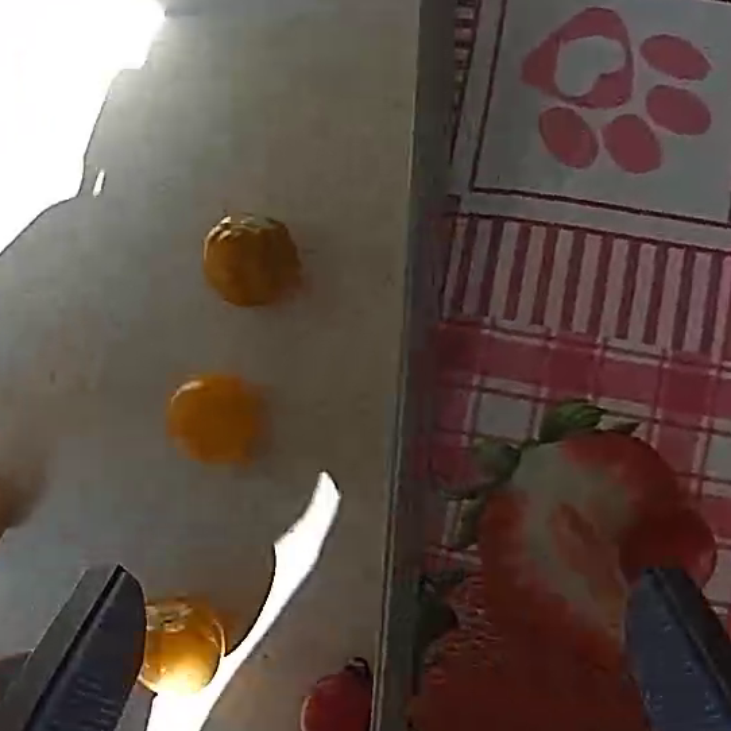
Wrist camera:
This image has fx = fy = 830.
If objects in the photo were listed from top to bottom, which of the yellow-orange tomato at column 212, row 414 or the red tomato at column 339, row 707 would come earlier? Return JSON.
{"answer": "the yellow-orange tomato"}

In a Ken Burns effect going from the red tomato at column 339, row 707 to the yellow-orange tomato at column 212, row 414, does the view drift left or right? Return JSON.
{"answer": "left"}

If someone looks at a mirrored copy of this photo, which side, left or right, should they search for the yellow-orange tomato at column 212, row 414? Return JSON.
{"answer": "right"}

